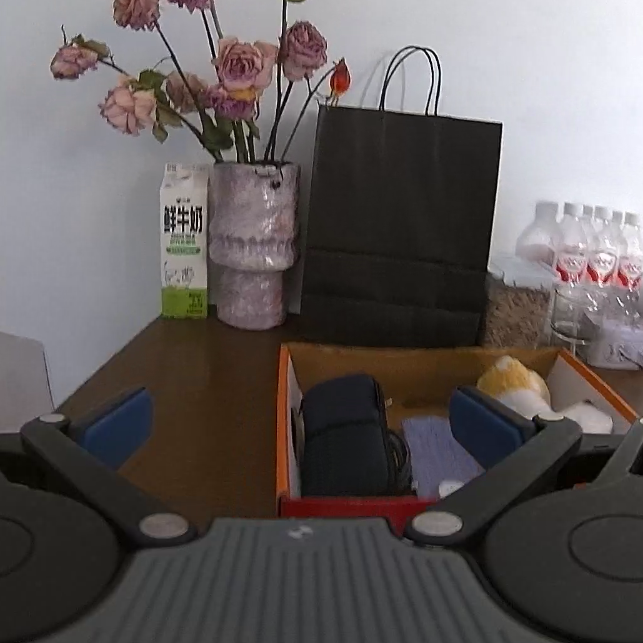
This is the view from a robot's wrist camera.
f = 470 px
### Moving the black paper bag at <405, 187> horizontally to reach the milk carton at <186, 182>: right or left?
left

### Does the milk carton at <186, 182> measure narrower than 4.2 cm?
no

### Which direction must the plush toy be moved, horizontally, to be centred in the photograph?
left

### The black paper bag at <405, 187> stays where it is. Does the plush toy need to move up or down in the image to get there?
up

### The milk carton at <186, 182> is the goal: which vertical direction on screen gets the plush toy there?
up

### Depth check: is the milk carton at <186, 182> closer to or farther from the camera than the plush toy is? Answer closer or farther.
farther

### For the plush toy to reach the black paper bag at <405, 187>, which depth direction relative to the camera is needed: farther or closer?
farther

